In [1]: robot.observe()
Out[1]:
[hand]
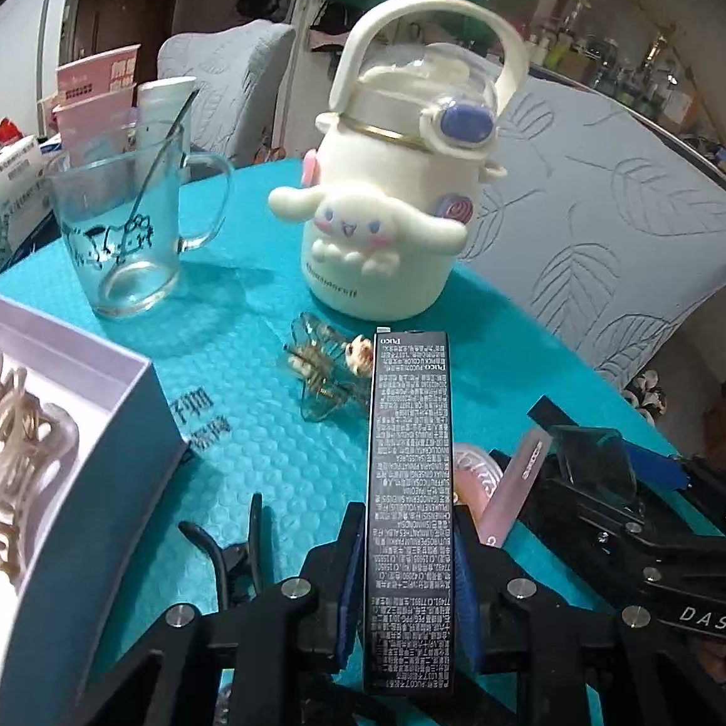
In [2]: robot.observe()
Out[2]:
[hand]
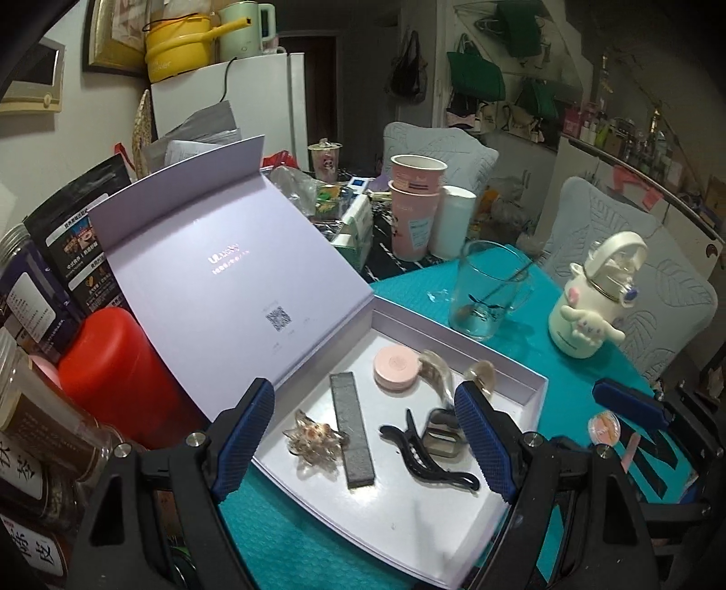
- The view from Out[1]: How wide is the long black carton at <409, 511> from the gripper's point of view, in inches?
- 1.0 inches
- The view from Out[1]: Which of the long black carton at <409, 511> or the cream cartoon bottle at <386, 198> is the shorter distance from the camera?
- The long black carton
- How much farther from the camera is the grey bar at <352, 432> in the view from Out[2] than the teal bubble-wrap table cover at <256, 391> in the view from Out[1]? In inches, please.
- 2.0 inches
